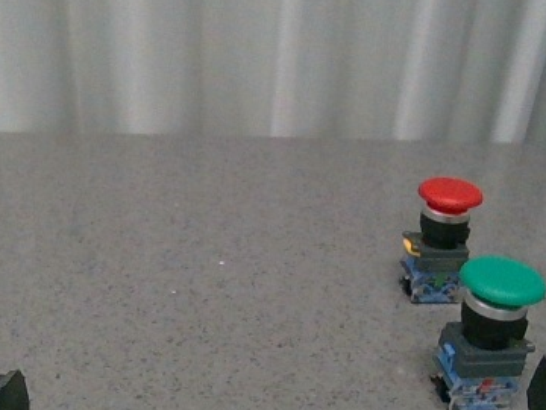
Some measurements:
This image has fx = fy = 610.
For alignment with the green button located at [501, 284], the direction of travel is right.
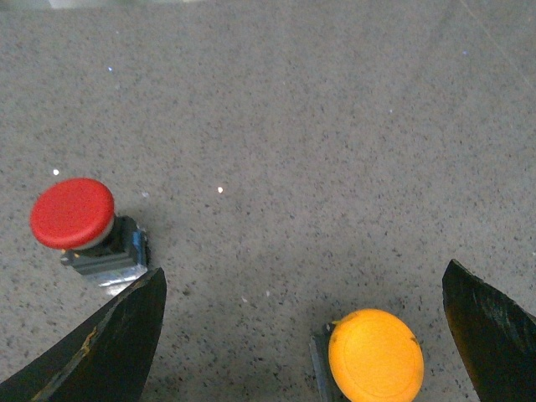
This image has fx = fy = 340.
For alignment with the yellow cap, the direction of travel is right.
